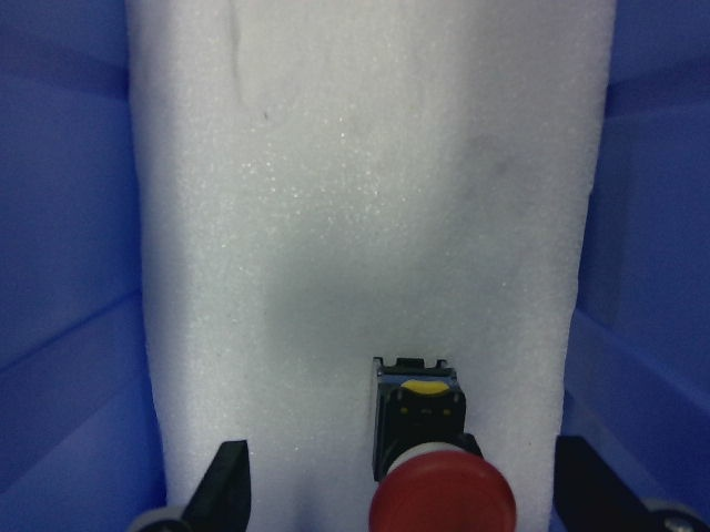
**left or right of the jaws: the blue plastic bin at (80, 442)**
Left

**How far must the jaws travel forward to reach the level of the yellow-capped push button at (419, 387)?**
0.008 meters

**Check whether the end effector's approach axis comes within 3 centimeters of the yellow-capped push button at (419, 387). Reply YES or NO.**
YES

